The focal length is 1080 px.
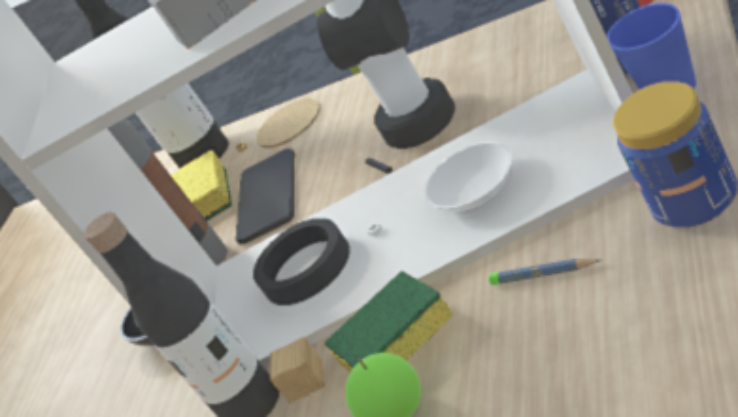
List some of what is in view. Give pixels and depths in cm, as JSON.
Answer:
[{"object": "pencil", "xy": [540, 270], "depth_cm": 91.7}, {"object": "bowl", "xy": [469, 176], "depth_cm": 106.5}, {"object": "cup", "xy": [657, 53], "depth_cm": 97.2}]

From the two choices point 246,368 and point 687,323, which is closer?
point 687,323

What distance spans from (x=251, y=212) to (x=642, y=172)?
53.1 centimetres

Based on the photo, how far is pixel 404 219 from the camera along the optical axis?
107.2cm

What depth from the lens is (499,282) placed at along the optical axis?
36.96 inches

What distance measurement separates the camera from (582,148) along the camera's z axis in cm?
101.2

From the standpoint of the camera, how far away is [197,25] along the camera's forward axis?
2.882 ft

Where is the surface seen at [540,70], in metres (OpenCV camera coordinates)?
(0.189, -0.151, 1.179)

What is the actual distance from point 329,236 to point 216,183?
0.269 metres

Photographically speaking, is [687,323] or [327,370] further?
[327,370]

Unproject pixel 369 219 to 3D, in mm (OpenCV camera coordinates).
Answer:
(0, 11, 1105)

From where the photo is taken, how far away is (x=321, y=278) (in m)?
1.046

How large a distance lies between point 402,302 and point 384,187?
22.1cm

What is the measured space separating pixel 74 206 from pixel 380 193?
1.088 ft

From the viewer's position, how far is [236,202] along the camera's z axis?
1303 mm

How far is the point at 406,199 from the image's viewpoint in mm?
1098

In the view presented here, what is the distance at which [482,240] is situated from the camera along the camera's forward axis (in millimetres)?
983
